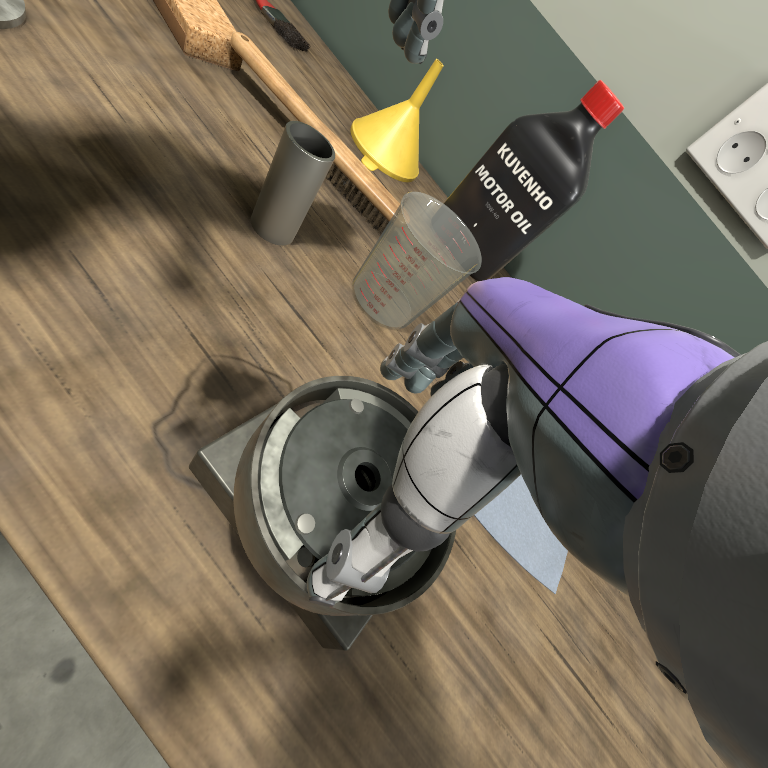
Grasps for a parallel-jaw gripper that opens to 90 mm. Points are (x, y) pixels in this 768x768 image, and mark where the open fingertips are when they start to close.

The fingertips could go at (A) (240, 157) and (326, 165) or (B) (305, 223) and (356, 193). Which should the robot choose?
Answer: A

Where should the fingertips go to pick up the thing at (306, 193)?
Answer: [[259, 151], [331, 197]]

